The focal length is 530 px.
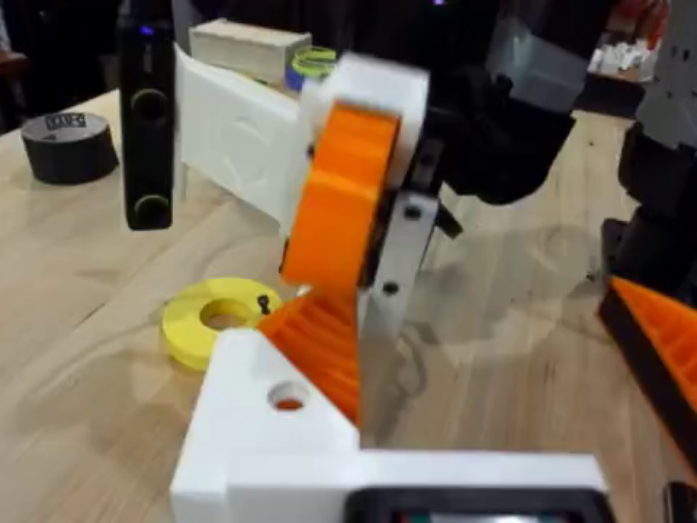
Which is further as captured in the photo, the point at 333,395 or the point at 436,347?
the point at 436,347

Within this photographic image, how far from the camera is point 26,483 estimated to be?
0.971ft

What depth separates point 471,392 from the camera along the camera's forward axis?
37.2 cm

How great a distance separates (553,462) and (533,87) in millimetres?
275

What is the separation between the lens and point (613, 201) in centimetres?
63.5

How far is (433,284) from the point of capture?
0.472 meters

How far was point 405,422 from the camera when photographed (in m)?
0.348

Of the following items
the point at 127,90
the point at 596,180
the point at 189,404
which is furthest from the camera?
the point at 596,180

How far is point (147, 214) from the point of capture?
32.6cm

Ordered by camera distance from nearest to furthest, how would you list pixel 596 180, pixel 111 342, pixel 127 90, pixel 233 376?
pixel 233 376, pixel 127 90, pixel 111 342, pixel 596 180

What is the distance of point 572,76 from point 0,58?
4.479ft

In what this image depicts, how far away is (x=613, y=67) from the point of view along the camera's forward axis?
49.95 inches

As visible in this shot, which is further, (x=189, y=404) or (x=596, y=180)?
(x=596, y=180)

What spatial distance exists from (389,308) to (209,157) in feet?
0.423

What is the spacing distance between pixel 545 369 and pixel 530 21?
24.2cm

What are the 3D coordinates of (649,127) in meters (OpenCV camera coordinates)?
(0.231, -0.103, 0.402)

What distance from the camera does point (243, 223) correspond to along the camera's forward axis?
0.533 meters

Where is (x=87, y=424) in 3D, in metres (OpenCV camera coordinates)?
(-0.162, 0.101, 0.329)

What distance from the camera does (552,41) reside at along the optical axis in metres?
0.313

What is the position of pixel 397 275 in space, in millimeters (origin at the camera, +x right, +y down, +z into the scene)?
(23, 6, 246)

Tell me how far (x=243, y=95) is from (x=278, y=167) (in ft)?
0.128

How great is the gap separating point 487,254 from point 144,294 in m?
0.316

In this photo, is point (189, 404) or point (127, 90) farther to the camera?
point (189, 404)
